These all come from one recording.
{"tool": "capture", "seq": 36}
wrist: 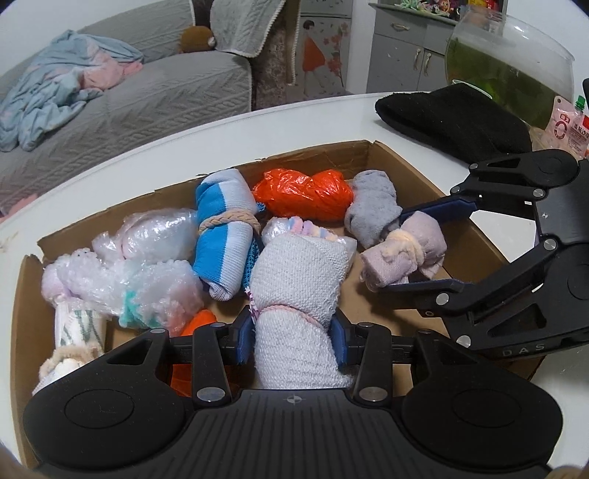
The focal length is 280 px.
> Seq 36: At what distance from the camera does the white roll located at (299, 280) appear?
128 mm.
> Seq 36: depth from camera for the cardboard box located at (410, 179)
206 mm.
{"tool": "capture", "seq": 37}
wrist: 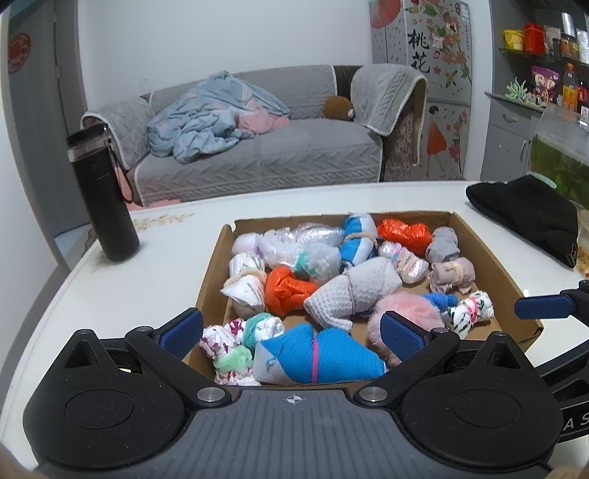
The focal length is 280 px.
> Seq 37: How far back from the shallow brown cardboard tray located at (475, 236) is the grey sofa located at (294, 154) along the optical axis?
856 mm.
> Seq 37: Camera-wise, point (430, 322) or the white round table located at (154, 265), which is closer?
Point (430, 322).
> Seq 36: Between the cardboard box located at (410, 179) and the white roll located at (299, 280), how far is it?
140 mm.
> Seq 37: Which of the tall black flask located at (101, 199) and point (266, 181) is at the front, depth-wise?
The tall black flask located at (101, 199).
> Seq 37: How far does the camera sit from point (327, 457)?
40 mm.
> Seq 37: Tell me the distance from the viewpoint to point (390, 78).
1009 mm.
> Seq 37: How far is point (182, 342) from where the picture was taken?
111 mm.
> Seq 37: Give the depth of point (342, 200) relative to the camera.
506 mm.
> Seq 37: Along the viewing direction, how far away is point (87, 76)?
1230 mm.
